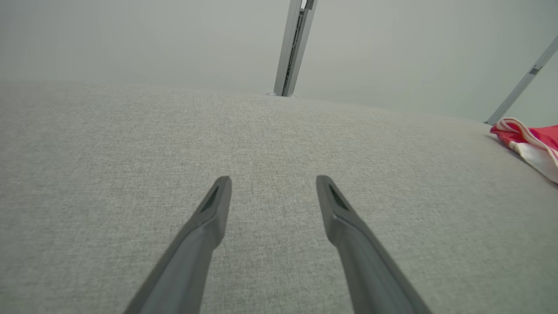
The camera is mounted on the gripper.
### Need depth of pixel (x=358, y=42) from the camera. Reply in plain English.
Depth: 24.5 inches.

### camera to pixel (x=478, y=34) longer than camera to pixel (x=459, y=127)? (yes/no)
Yes

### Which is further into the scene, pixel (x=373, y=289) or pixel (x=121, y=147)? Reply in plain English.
That would be pixel (x=121, y=147).

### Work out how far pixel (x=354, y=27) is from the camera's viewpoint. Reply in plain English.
23.3 inches, roughly.

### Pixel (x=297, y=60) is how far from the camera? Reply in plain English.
24.8 inches from the camera.

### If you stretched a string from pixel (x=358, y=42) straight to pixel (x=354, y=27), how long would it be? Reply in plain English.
About 1.8 inches apart.

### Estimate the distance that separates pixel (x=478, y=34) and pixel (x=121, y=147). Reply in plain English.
approx 40.3 inches

